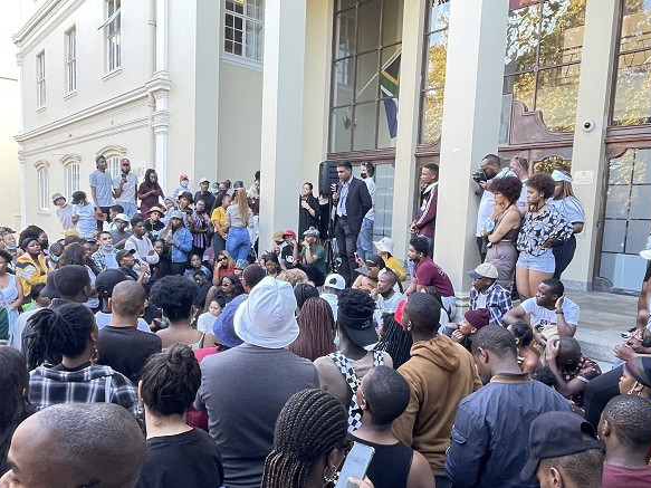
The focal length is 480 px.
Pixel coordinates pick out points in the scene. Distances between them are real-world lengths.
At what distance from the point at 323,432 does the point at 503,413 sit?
1.11 metres

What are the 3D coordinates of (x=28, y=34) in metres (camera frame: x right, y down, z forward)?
(-11.99, -8.48, 19.76)

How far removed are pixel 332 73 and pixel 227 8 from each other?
3.09 m

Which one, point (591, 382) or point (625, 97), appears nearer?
point (591, 382)

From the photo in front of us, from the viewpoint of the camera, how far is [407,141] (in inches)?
400

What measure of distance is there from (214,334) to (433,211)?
12.4 feet

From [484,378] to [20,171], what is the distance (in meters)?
23.6

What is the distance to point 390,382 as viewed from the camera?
6.38ft

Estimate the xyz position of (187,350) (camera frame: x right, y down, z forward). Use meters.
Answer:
(-0.55, 0.42, 1.94)

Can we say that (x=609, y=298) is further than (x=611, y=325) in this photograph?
Yes

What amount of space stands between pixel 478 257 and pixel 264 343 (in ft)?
12.7

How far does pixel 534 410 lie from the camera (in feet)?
7.16

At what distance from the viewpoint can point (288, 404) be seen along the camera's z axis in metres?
1.54

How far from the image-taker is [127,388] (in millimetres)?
2242

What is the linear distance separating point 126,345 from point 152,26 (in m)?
11.1

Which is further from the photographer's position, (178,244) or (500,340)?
(178,244)

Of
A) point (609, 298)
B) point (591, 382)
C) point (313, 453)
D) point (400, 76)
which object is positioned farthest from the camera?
point (400, 76)

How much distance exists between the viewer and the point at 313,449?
144 centimetres

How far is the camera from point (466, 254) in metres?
5.36

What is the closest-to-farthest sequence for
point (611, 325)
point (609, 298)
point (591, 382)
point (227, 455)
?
1. point (227, 455)
2. point (591, 382)
3. point (611, 325)
4. point (609, 298)

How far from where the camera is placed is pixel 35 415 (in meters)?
1.11

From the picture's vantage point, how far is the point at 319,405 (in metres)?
1.51

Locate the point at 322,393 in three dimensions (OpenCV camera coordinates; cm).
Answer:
(-1, 49, 156)
